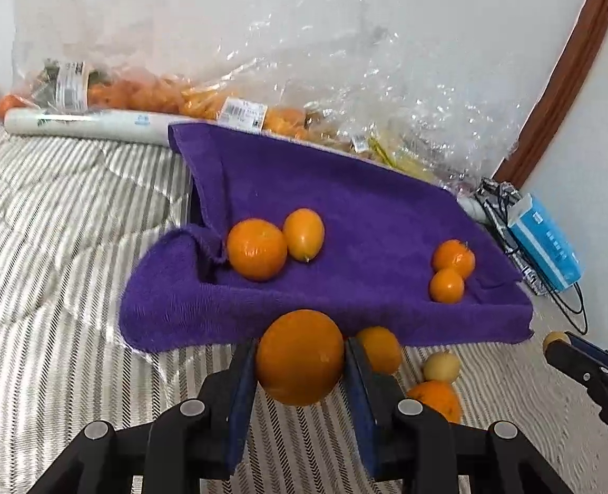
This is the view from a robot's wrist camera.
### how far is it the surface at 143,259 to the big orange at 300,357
11.0 centimetres

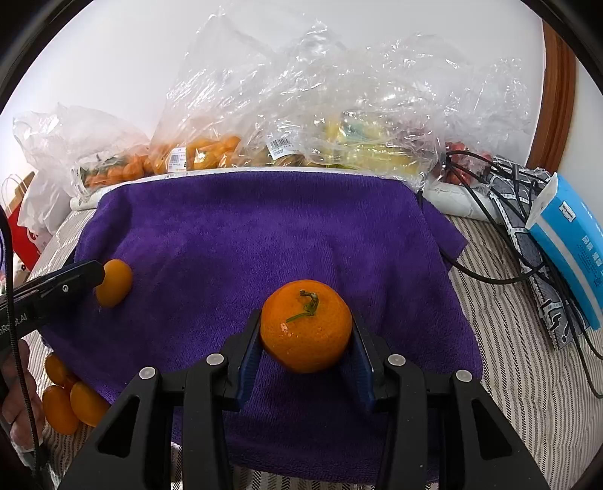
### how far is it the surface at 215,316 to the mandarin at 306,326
7.9 centimetres

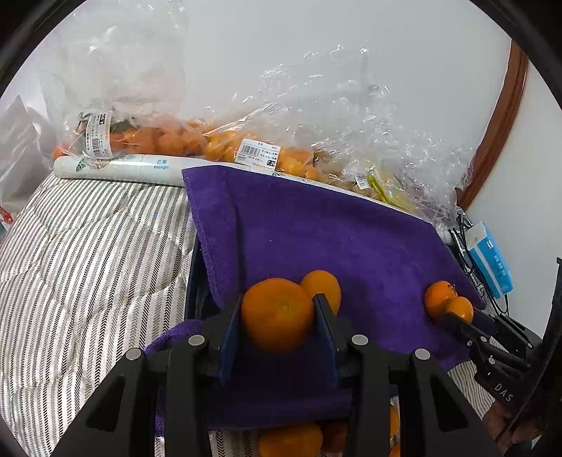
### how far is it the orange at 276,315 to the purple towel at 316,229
14.5 centimetres

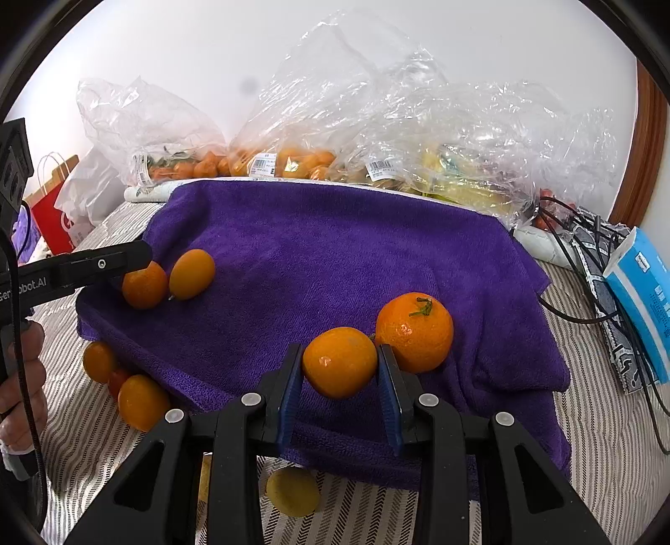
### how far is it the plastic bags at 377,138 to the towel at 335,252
16.1 centimetres

